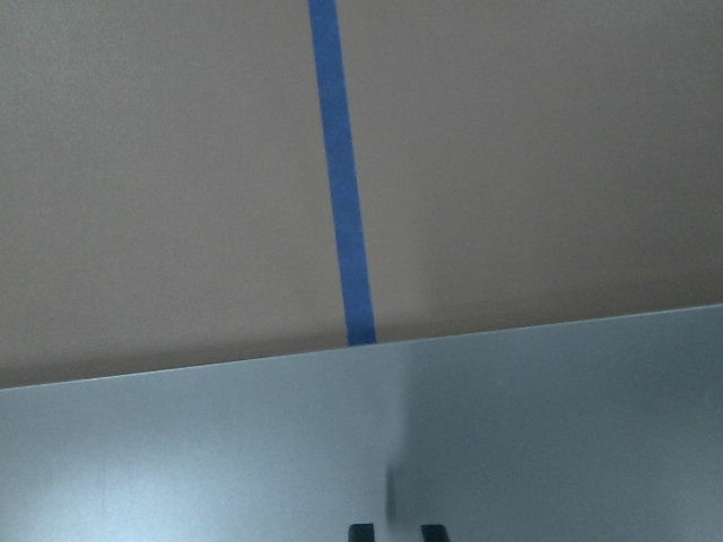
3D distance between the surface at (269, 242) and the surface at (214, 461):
3.1 in
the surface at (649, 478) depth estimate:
6.7 in
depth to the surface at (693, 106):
7.2 in
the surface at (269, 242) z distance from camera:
7.6 in
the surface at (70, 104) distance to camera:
7.8 in
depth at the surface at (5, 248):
7.8 in
